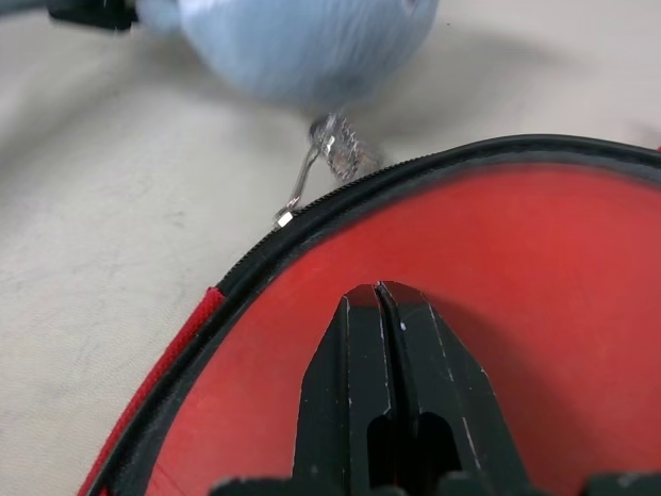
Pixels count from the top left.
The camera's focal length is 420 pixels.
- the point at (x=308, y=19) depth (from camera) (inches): 4.1
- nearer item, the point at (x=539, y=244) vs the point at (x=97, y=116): point at (x=539, y=244)
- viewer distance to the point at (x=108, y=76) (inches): 7.8
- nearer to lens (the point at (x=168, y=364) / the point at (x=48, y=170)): point at (x=168, y=364)
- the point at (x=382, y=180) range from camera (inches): 4.7
